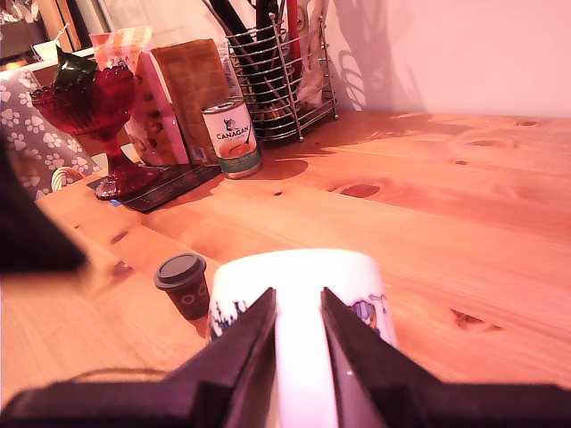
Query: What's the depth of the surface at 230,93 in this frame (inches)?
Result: 20.5 in
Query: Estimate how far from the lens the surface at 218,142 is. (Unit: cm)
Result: 49.1 cm
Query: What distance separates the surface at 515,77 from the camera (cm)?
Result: 46.8 cm
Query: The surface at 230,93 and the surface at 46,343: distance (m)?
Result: 0.347 m
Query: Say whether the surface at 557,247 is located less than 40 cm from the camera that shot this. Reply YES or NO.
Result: YES
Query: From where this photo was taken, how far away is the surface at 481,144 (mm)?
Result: 434 mm
